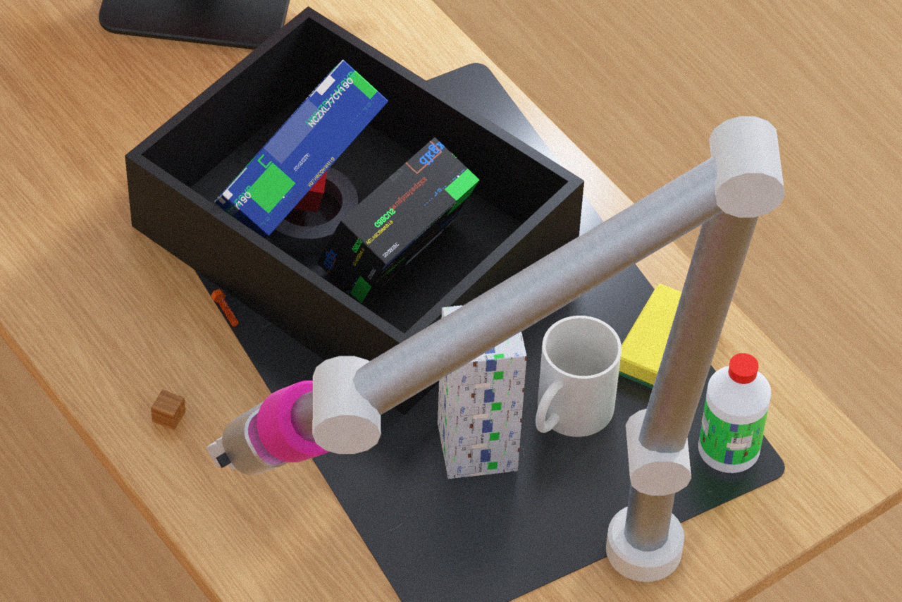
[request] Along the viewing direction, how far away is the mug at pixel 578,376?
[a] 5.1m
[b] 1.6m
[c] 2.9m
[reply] c
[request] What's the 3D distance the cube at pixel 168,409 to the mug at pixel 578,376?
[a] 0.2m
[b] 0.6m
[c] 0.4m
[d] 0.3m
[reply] c
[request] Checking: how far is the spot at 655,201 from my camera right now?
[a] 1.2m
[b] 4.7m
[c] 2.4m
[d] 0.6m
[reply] c
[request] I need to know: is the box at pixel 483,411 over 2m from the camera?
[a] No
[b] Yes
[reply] b
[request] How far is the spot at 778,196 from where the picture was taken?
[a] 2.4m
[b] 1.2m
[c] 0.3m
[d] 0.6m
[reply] a
